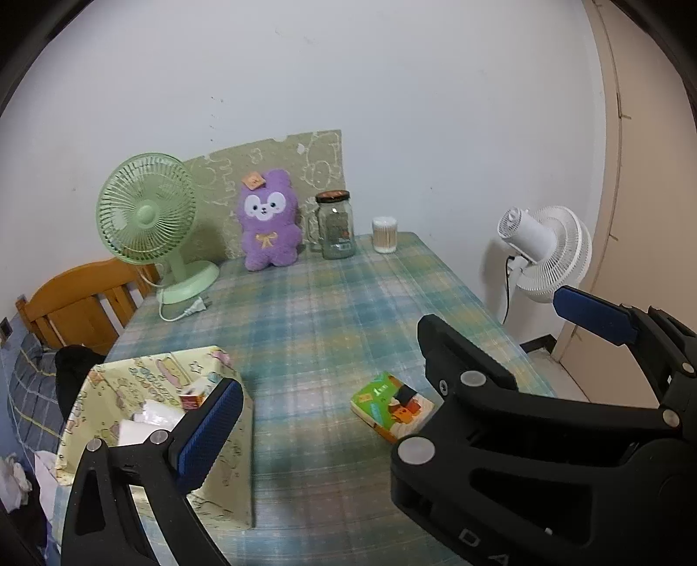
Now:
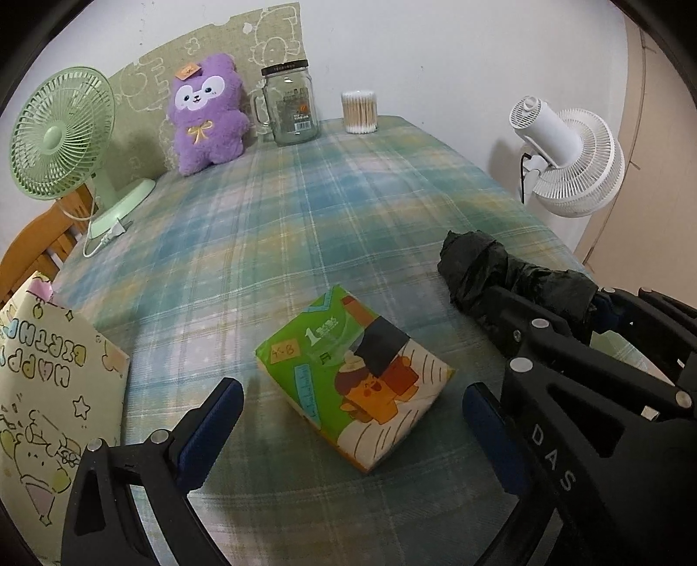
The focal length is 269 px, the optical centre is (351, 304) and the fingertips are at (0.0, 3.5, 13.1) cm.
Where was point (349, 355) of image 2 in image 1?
[393, 399]
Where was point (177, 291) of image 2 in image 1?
[282, 366]
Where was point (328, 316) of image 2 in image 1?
[383, 384]
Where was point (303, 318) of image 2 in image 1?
[371, 384]
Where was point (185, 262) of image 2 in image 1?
[282, 348]
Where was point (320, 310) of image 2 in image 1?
[379, 381]
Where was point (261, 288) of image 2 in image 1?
[339, 369]
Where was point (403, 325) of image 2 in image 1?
[414, 389]
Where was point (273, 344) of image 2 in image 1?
[360, 394]
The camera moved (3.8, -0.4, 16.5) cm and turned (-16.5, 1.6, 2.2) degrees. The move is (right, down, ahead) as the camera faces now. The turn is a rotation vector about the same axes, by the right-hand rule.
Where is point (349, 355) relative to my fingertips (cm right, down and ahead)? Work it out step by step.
In image 1: (393, 399)
Lens distortion: too large to triangulate
Estimated depth ≈ 10.8 cm
Right of the camera = (x − centre x) × depth ÷ focal length = (349 − 351) × 10.8 ÷ 269 = -0.1 cm
Down from the camera = (y − centre y) × depth ÷ focal length = (355 − 304) × 10.8 ÷ 269 = 2.0 cm
Offset = (right, down, depth) − fingertips = (-0.1, 2.0, 10.8) − (0.0, 3.5, 13.1) = (-0.1, -1.5, -2.3) cm
Between the fingers? no
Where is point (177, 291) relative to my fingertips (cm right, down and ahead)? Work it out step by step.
In image 1: (282, 366)
Lens distortion: too large to triangulate
Estimated depth ≈ 18.1 cm
Right of the camera ≈ -13.8 cm
Down from the camera ≈ -1.0 cm
Offset = (right, down, depth) − fingertips = (-13.8, -1.0, 18.1) − (0.0, 3.5, 13.1) = (-13.8, -4.5, 5.0) cm
Between the fingers? no
